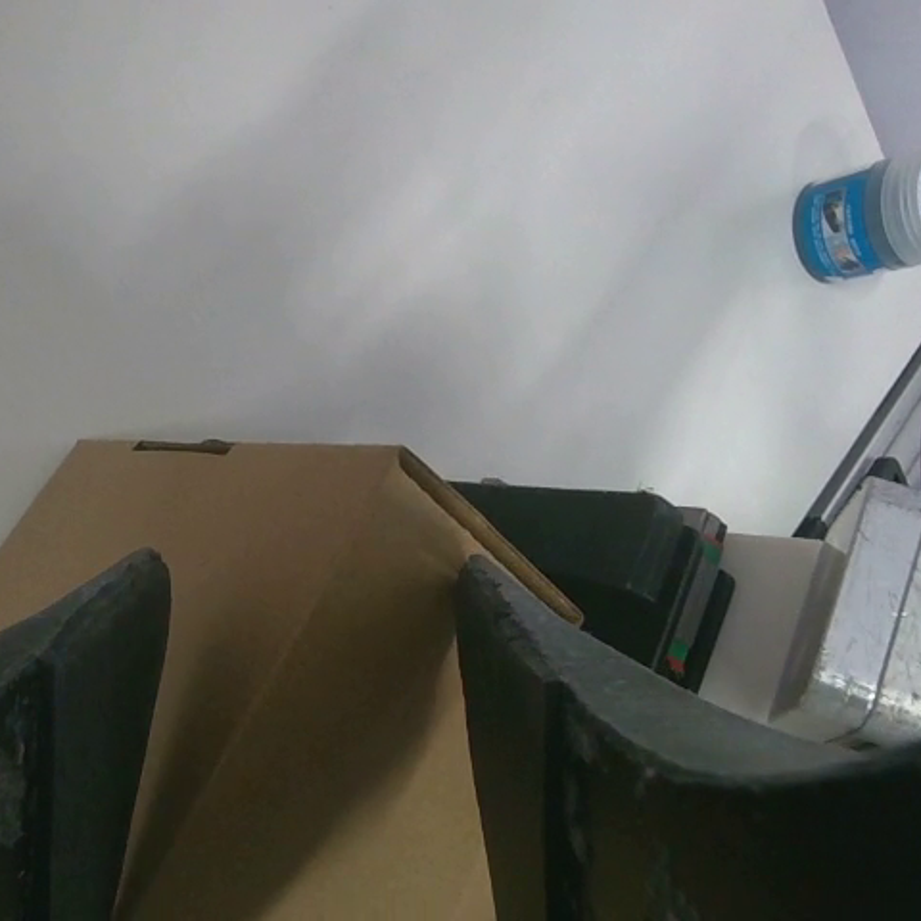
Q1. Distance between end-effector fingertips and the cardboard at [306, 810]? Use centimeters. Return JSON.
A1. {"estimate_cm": 4.2}

